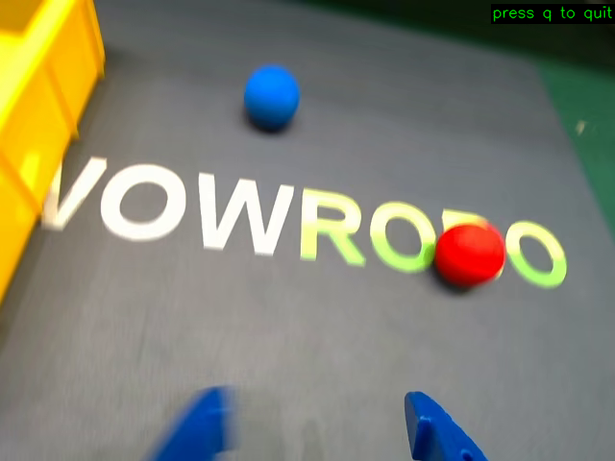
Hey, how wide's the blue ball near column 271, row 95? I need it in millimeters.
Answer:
32
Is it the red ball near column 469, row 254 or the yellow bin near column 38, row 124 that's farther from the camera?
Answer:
red ball
